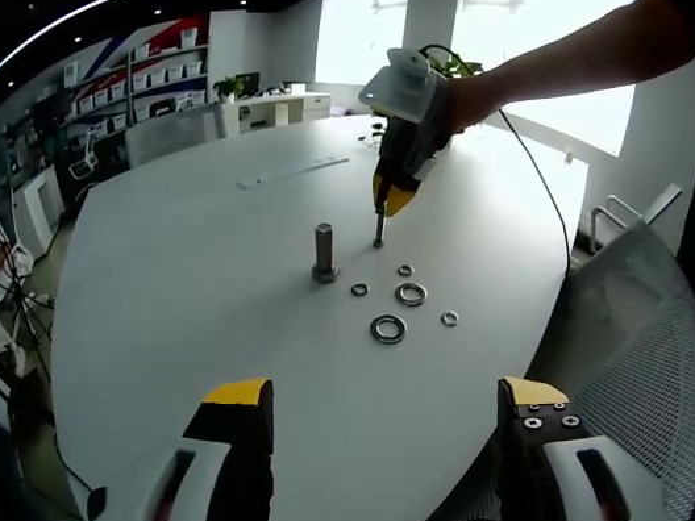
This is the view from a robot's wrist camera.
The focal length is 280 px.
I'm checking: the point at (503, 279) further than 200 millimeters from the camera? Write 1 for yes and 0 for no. 1
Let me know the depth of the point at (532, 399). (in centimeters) 7.6 centimeters
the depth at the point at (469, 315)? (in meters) 0.283 meters
